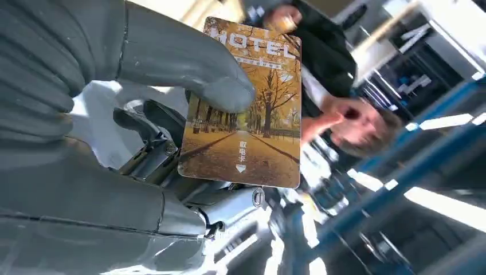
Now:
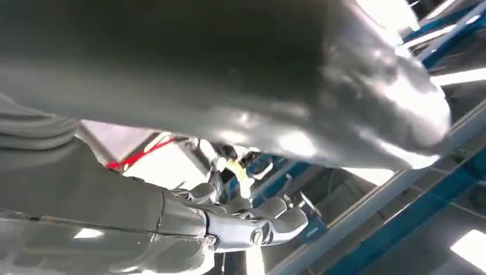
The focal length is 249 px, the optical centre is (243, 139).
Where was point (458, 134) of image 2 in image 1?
out of view
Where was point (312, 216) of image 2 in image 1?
[397, 262]
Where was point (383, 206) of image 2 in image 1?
out of view
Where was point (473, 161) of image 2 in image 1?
out of view
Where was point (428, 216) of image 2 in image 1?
out of view
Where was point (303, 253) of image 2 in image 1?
out of view
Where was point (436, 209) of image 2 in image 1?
out of view
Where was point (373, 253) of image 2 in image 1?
out of view
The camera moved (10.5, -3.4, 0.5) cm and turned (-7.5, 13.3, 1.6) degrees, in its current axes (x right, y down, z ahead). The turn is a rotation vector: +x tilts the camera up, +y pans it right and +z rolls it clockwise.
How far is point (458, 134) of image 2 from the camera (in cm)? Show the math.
In image 1: out of view, so can't triangulate
Depth ≈ 217.3 cm
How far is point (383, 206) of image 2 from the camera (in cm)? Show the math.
In image 1: out of view, so can't triangulate
Depth ≈ 229.8 cm
